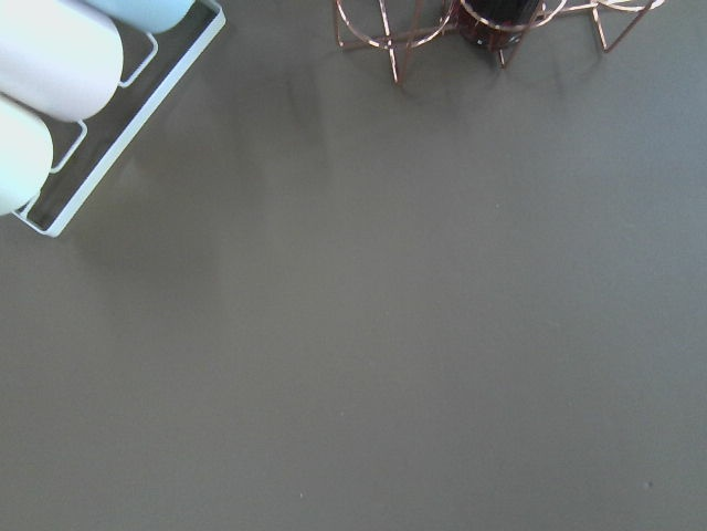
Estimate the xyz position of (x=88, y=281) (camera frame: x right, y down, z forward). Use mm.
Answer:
(-206, 10, 400)

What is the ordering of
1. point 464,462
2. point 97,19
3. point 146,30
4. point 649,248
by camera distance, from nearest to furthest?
point 97,19
point 146,30
point 464,462
point 649,248

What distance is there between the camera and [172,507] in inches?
14.83

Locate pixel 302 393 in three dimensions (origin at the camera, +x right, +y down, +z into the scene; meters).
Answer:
(-0.039, 0.095, 0.390)

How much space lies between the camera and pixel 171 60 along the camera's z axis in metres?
0.426

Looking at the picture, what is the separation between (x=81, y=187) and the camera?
0.399m

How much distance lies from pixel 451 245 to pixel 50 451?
34.2cm

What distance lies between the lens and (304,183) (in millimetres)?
413

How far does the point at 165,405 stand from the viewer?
387 mm

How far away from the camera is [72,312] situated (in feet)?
1.300

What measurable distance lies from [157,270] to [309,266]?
11.9 centimetres

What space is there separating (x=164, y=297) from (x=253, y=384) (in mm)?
97

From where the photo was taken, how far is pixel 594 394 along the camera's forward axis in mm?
393

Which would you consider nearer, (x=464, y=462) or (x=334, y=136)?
(x=464, y=462)

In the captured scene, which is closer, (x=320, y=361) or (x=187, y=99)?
(x=320, y=361)

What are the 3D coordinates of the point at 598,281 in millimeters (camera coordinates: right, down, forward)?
(192, 10, 405)

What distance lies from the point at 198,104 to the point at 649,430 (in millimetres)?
437

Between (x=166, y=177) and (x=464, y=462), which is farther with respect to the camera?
(x=166, y=177)

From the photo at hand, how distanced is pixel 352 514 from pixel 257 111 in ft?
1.058

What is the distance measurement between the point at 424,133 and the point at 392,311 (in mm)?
148

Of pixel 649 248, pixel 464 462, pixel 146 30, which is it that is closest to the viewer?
pixel 146 30

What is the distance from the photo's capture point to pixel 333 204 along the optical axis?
1.349 ft

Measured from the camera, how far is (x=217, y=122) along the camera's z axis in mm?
420
